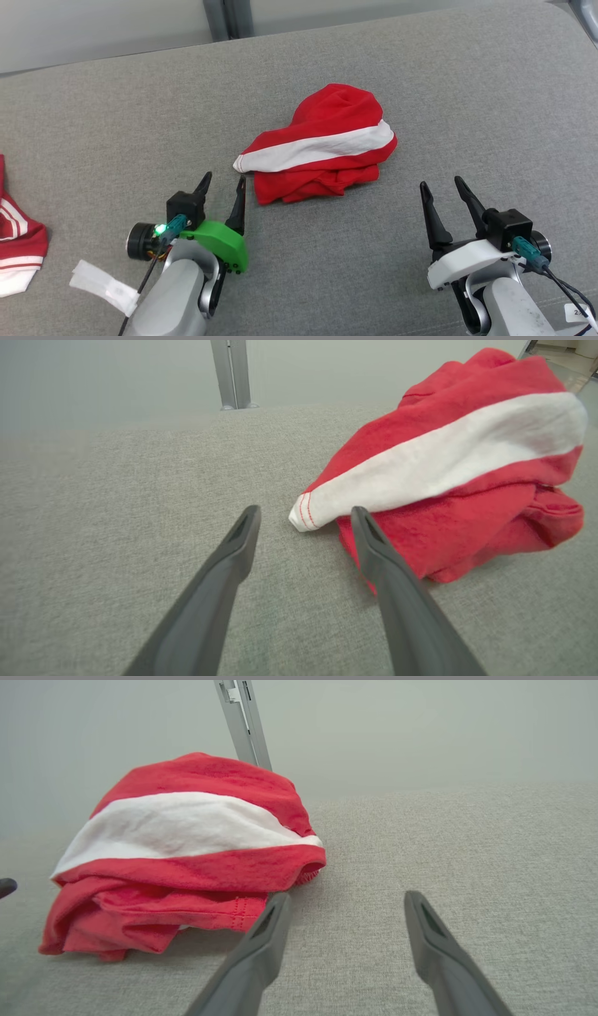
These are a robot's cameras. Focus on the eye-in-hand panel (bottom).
The garment @ column 182, row 844 — how long is it? around 0.178 meters
